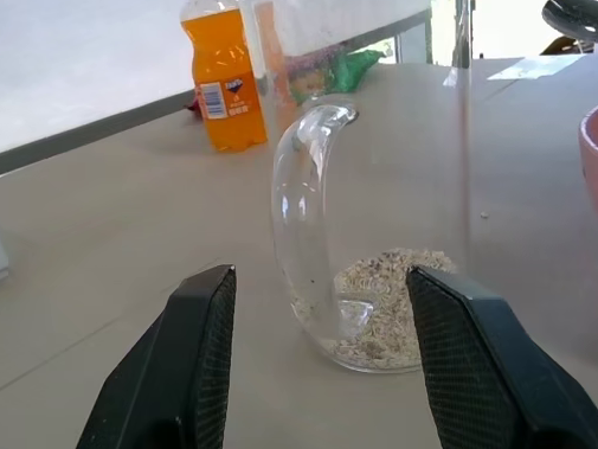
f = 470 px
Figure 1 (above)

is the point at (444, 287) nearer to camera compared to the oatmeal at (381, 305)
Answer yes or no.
yes

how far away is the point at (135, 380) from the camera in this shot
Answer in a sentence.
I'd estimate 6.4 cm.

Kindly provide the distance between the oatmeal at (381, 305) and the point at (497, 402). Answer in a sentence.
My estimate is 10.5 cm.

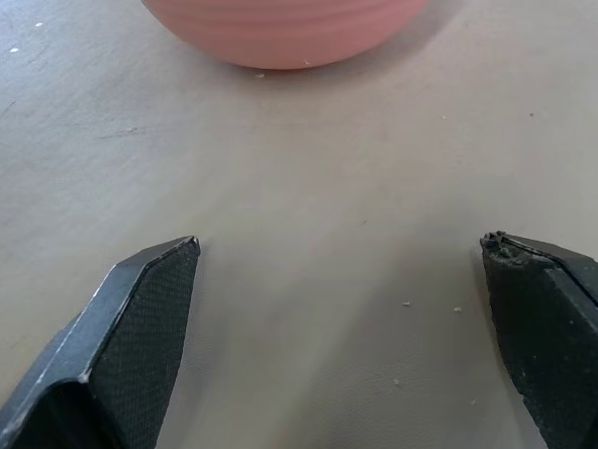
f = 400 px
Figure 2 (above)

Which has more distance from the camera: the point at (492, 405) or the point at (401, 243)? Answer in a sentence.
The point at (401, 243) is the more distant one.

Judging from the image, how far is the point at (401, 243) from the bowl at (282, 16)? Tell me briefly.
Somewhere around 6.9 cm.

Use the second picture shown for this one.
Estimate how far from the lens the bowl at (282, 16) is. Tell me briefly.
Approximately 10.7 cm.

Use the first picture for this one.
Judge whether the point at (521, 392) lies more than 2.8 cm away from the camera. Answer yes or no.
yes

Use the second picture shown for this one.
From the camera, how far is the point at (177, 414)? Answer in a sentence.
That's 8.8 cm.

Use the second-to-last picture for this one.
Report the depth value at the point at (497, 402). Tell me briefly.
About 6.3 cm.

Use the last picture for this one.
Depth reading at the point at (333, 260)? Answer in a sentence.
I'd say 10.5 cm.

